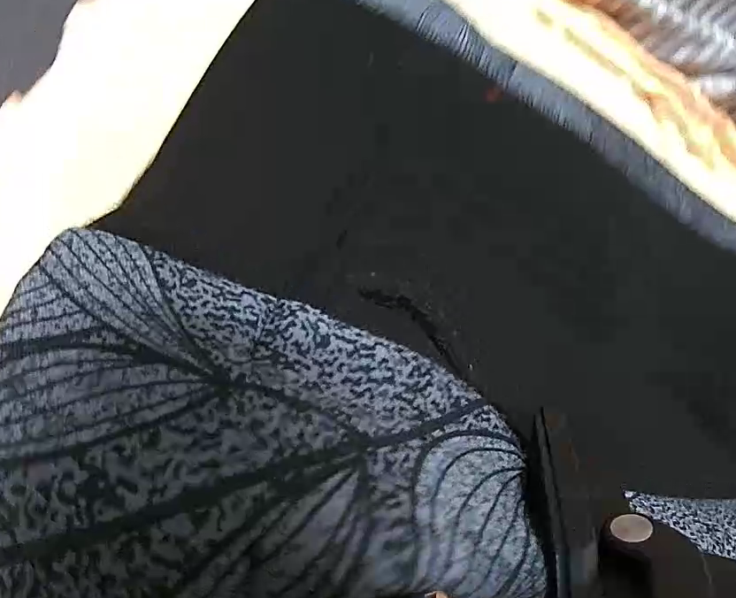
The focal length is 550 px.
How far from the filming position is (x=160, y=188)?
206mm

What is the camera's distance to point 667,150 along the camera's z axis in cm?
35.2

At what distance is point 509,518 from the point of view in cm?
8.1

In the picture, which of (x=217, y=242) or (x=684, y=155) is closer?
(x=217, y=242)

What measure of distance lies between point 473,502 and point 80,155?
19.8 cm

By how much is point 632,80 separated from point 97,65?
0.34 metres

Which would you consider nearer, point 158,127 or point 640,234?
point 158,127

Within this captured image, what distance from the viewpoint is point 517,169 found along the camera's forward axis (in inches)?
10.76

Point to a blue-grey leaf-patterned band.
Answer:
(205, 440)

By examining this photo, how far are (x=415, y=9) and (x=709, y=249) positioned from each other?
0.27 metres

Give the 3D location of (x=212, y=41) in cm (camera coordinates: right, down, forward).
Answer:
(-7.6, -11.4, 22.2)

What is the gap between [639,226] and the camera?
12.21 inches

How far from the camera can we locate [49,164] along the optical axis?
0.19m

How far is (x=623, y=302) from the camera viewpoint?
28.8 cm

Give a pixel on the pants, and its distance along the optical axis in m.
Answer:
(532,210), 0.273 m

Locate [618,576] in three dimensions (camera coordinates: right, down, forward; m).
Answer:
(0.036, 0.043, 0.069)

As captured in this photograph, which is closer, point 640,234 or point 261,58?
point 261,58

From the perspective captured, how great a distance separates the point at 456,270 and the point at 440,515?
0.18 metres

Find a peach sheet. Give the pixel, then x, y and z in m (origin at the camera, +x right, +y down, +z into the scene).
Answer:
(46, 174), at (-0.134, -0.047, 0.190)

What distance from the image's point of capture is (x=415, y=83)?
0.840ft
